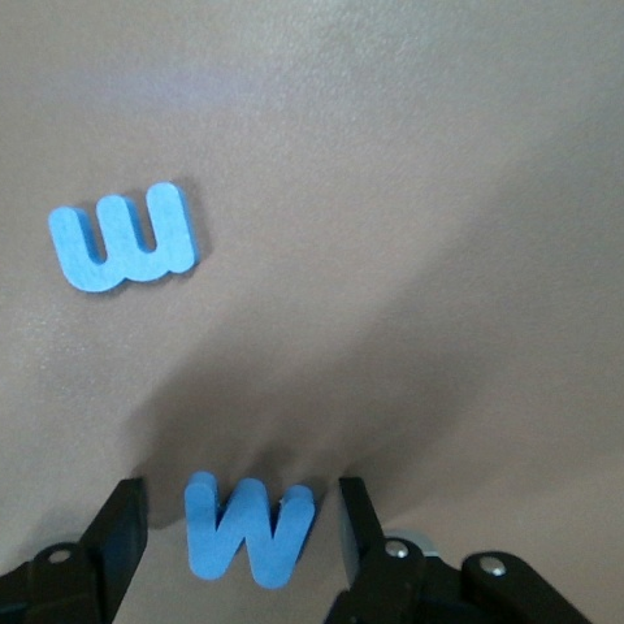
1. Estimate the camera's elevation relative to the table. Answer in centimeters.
roughly 14.2 cm
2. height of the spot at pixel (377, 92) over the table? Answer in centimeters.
roughly 0.0 cm
